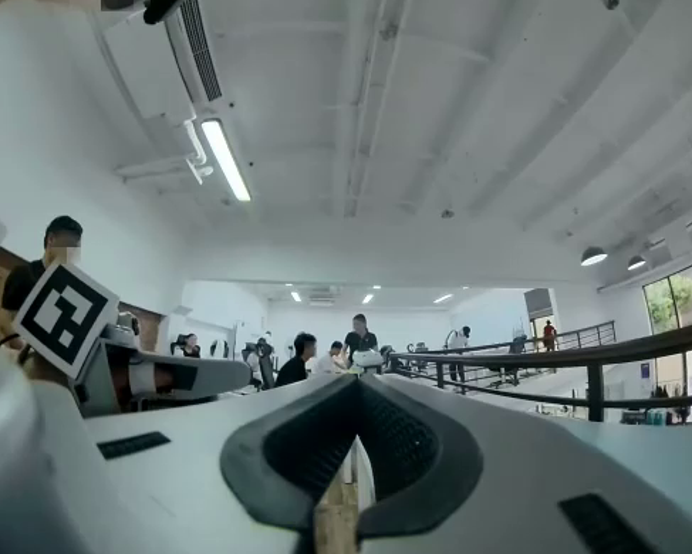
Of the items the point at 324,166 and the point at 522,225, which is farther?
the point at 522,225

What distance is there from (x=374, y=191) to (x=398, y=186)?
0.424 meters

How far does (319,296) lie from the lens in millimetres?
5991

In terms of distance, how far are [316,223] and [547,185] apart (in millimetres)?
4454

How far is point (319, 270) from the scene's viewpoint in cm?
378.1

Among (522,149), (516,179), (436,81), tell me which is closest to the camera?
(436,81)

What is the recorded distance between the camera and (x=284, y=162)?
9.433 feet

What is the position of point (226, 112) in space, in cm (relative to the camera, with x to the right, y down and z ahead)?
(-140.3, -184.9, 192.2)

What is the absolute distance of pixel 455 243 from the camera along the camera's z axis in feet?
12.967

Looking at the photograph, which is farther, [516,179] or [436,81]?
[516,179]

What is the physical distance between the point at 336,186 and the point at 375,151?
834 mm

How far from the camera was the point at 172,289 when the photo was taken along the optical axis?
334.7 cm

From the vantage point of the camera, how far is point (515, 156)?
246.2cm

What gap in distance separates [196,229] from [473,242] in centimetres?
570.6

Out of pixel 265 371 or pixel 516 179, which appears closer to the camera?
pixel 265 371

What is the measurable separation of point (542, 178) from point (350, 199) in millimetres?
3490

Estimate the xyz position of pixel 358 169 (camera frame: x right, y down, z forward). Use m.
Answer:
(0.175, -1.600, 2.972)

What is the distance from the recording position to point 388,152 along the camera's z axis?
2.737m

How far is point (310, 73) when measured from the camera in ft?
5.492

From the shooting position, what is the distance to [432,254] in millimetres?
3910

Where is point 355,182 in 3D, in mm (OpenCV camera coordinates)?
(145, -1511, 3237)

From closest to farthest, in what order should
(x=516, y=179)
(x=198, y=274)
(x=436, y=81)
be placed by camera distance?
(x=436, y=81) < (x=516, y=179) < (x=198, y=274)

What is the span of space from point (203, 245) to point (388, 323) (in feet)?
16.483
